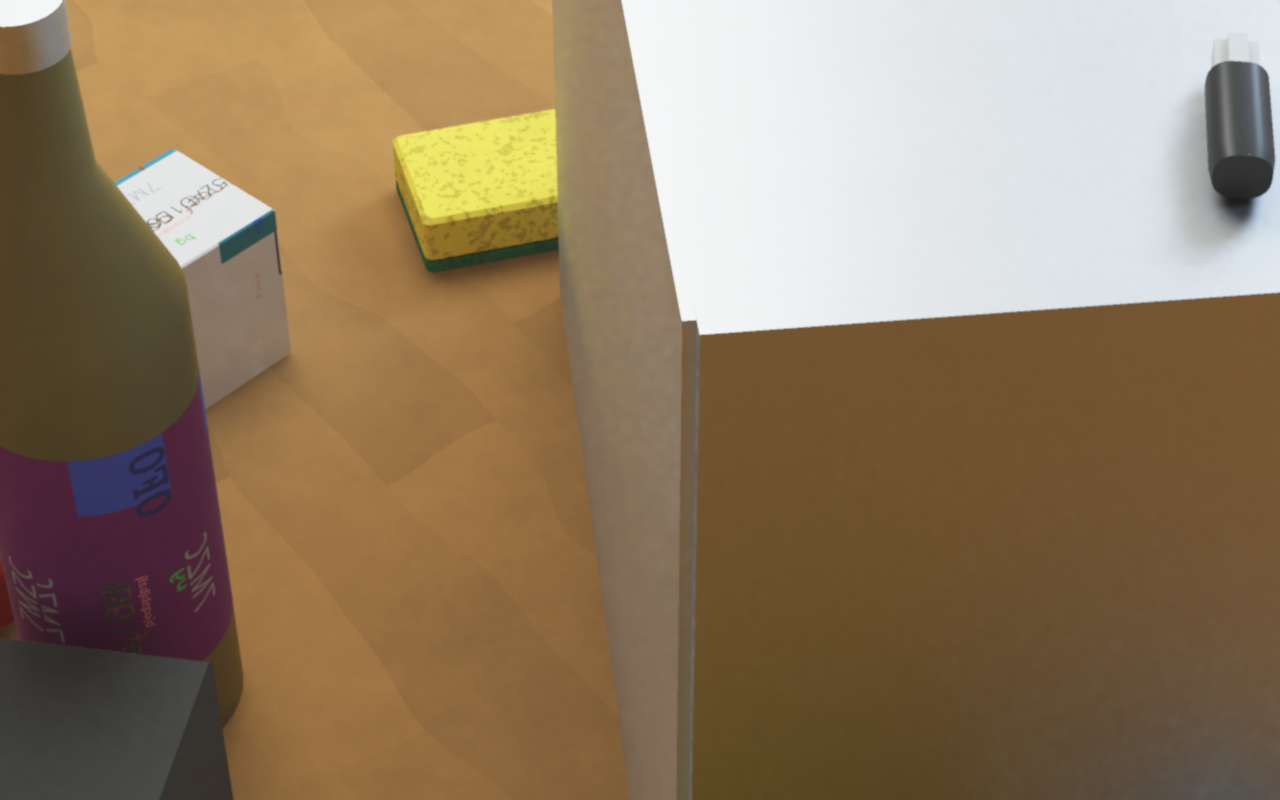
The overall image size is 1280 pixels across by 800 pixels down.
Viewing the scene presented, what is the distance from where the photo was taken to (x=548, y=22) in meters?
1.322

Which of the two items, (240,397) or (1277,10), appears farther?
(240,397)

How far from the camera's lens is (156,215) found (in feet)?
3.566

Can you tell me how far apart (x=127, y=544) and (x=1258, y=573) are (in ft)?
1.242

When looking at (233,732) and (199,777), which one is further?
(233,732)

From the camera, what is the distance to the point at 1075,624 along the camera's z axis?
2.386 feet

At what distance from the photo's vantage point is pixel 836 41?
2.411 feet

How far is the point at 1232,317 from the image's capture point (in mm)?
660

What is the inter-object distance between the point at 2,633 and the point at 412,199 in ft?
0.895

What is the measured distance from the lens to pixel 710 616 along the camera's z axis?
71.0 centimetres

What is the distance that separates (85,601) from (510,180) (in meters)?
0.336

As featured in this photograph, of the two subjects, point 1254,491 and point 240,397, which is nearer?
point 1254,491

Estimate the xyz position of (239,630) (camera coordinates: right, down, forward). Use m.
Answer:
(-0.150, 0.086, 1.024)

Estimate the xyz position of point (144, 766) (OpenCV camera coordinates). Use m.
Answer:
(-0.155, 0.115, 0.855)

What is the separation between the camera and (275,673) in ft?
3.307

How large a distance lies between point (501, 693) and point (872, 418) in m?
0.364

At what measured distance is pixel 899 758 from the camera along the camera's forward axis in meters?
0.756

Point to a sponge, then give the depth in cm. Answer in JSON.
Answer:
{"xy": [480, 190], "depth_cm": 117.6}
